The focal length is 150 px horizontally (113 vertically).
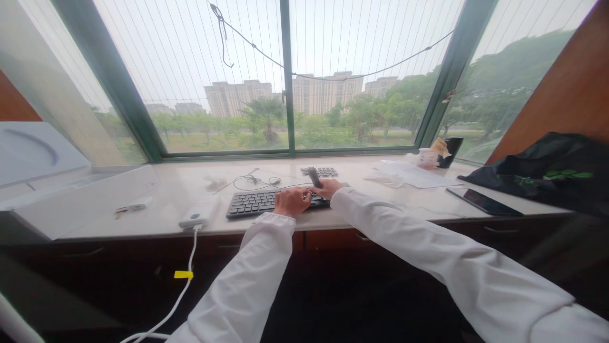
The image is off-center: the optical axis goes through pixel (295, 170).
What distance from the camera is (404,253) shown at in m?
0.266

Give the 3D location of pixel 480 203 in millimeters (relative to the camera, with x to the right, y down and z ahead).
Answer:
(561, 131, 447)

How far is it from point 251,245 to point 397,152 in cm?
125.2

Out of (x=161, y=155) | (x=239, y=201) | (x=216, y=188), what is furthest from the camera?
(x=161, y=155)

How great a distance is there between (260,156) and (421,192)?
97.0 centimetres

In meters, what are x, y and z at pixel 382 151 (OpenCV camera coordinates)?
(0.668, -0.195, 1.147)

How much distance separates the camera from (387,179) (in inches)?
24.85

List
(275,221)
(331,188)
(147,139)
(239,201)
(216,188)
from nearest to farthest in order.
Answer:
1. (275,221)
2. (331,188)
3. (239,201)
4. (216,188)
5. (147,139)

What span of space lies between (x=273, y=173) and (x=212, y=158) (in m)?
0.640

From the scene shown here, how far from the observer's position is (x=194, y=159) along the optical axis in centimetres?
109.5

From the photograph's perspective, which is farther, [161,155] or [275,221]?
[161,155]

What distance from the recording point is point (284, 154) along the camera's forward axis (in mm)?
1086

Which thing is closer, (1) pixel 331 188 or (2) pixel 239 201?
(1) pixel 331 188

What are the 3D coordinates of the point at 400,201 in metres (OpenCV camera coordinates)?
(0.330, 0.129, 0.465)

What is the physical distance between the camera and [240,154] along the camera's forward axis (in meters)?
1.156

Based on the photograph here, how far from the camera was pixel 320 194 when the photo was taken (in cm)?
40.7

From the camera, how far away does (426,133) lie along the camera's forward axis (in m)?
1.027

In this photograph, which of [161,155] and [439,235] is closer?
[439,235]

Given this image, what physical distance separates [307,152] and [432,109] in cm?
87.3

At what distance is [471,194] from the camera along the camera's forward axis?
0.493m

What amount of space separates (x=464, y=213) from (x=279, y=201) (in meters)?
0.514

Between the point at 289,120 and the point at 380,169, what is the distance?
0.633 metres

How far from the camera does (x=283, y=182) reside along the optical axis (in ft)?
2.176
